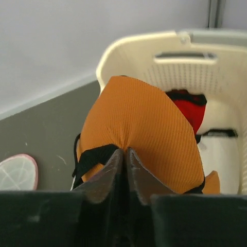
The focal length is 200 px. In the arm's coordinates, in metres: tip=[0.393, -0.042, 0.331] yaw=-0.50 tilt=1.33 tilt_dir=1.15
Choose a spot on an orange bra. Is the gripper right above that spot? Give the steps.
Orange bra: pixel (141, 128)
Where the gripper would land: (170, 197)
Error right in the picture ≈ 0.011 m, ignoring height (the point only appears left of the landing spot because of the viewpoint)
Error up in the picture ≈ 0.019 m
Picture right, in the arm's axes = (cos(yaw), sin(yaw)) = (cos(-0.50), sin(-0.50)) = (0.878, -0.479)
Picture up, in the arm's axes = (-sin(yaw), cos(yaw)) = (0.479, 0.878)
Move = error right * picture right + error up * picture up = 0.011 * (0.878, -0.479) + 0.019 * (0.479, 0.878) = (0.019, 0.011) m
New position = tip + move = (0.393, -0.042) + (0.019, 0.011) = (0.412, -0.031) m
Distance to move = sqrt(0.019^2 + 0.011^2) = 0.022 m
Lined up (within 0.02 m)? 0.022 >= 0.02, so no
